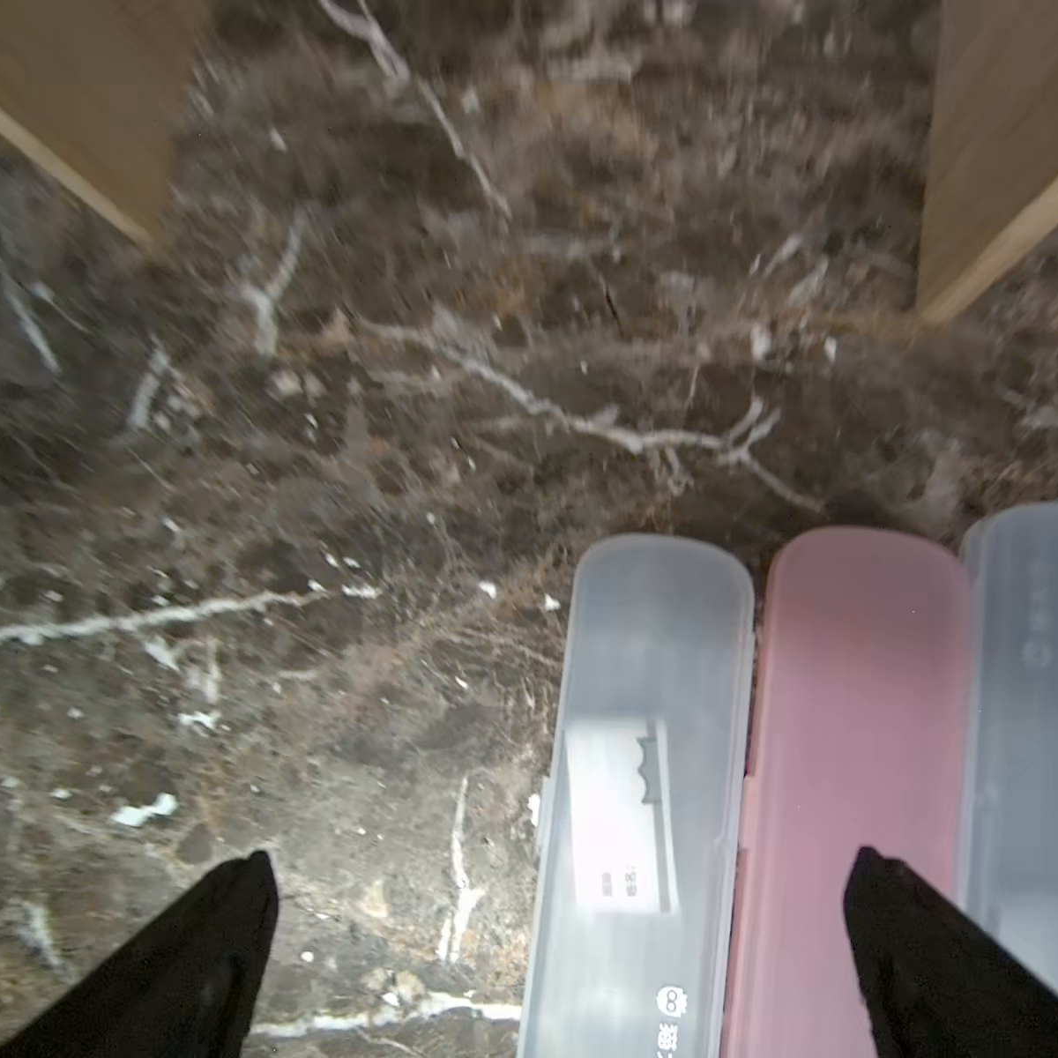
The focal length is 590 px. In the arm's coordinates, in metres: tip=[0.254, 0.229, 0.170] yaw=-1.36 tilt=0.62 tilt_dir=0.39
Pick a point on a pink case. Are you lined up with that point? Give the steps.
Pink case: at (857, 721)
Where the gripper would land if lowered straight down: (602, 735)
Gap right in the image ≈ 0.101 m
Gap up in the image ≈ 0.006 m
Image right, in the arm's axes = (cos(yaw), sin(yaw)) = (cos(-1.36), sin(-1.36)) = (0.209, -0.978)
Image up, in the arm's axes = (-sin(yaw), cos(yaw)) = (0.978, 0.209)
Move = gap right × image right + gap up × image up = 0.101 × (0.209, -0.978) + 0.006 × (0.978, 0.209) = (0.027, -0.098) m
Goal = tip + move = (0.254, 0.229) + (0.027, -0.098) = (0.281, 0.131) m
Length of the move = √(0.027² + (-0.098)²) = 0.102 m
Lined up (within 0.02 m)? 0.102 ≥ 0.02, so no
